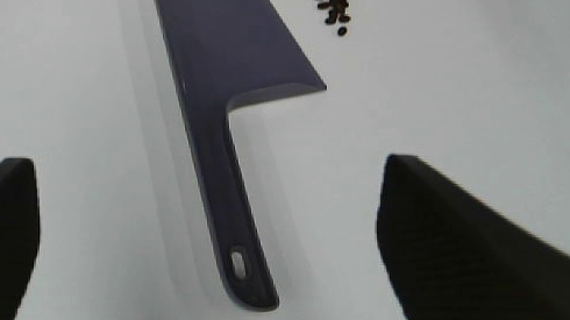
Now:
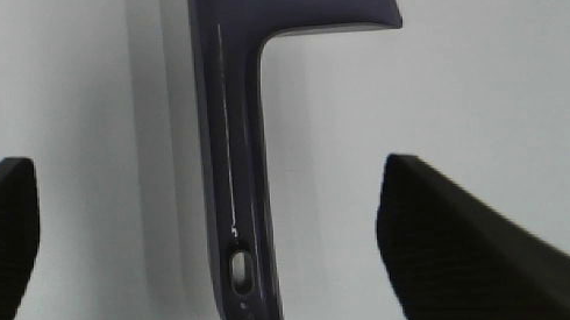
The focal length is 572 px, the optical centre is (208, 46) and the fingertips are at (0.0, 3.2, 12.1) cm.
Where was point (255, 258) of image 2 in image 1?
[249, 252]
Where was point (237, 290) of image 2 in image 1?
[239, 274]
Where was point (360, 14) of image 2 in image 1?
[293, 80]
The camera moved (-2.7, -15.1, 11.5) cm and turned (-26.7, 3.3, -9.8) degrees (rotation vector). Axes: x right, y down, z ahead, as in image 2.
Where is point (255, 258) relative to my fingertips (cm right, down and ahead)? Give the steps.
Same point in image 1: (249, 252)
Lens distortion: small
Without the rotation = (249, 252) rotated by (26.7, -3.3, 9.8) degrees = (203, -21)
Disparity in y = -21 - 258 = -279 px
Pixels from centre = -21 - 46 = -67 px
Depth = (focal length · move down - pixels from centre · move ahead) / disparity = (572 · (-15.1) - (-67) · 11.5) / (-279) = (-8637.2 - (-770.5)) / (-279) = -7866.7 / (-279) = 28.2 cm
Right of the camera = (x - centre x) · depth / focal length = (255 - 208) · 28.2 / 572 = 2.3 cm
Down from the camera = (y - centre y) · depth / focal length = (258 - 46) · 28.2 / 572 = 10.5 cm
Offset = (right, down, depth) - fingertips = (2.3, 10.5, 28.2) - (0.0, 3.2, 12.1) = (2.3, 7.3, 16.1) cm
Would closing now pinch that exact spot? no
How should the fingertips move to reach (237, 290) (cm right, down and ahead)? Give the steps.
Same point in image 1: (239, 274)
Lens distortion: small
Without the rotation = (239, 274) rotated by (26.7, -3.3, 9.8) degrees = (190, -4)
Disparity in y = -4 - 290 = -294 px
Pixels from centre = -4 - 46 = -50 px
Depth = (focal length · move down - pixels from centre · move ahead) / disparity = (572 · (-15.1) - (-50) · 11.5) / (-294) = (-8637.2 - (-575)) / (-294) = -8062.2 / (-294) = 27.4 cm
Right of the camera = (x - centre x) · depth / focal length = (237 - 208) · 27.4 / 572 = 1.4 cm
Down from the camera = (y - centre y) · depth / focal length = (290 - 46) · 27.4 / 572 = 11.7 cm
Offset = (right, down, depth) - fingertips = (1.4, 11.7, 27.4) - (0.0, 3.2, 12.1) = (1.4, 8.5, 15.3) cm
Would closing now pinch that exact spot? no
